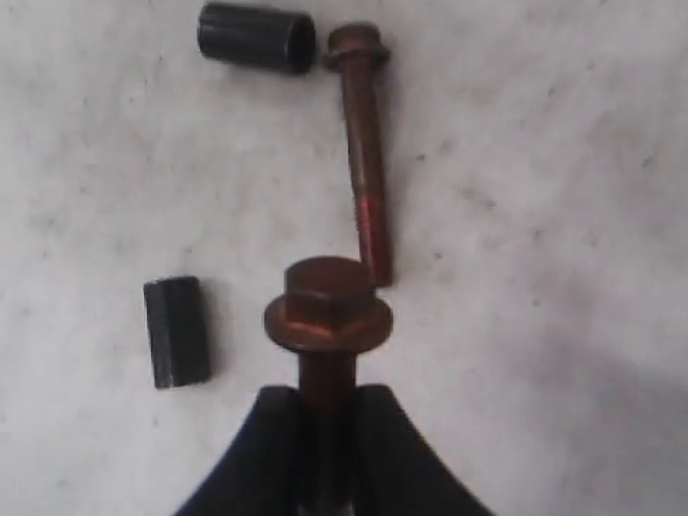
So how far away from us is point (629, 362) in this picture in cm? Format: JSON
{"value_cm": 18.3}
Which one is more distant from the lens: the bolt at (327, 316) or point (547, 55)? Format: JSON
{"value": "point (547, 55)"}
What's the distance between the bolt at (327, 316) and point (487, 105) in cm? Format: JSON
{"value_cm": 12.2}
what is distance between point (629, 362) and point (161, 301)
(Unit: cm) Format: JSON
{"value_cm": 13.8}
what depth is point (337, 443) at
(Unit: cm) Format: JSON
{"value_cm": 10.5}
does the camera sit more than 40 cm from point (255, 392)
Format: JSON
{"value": false}
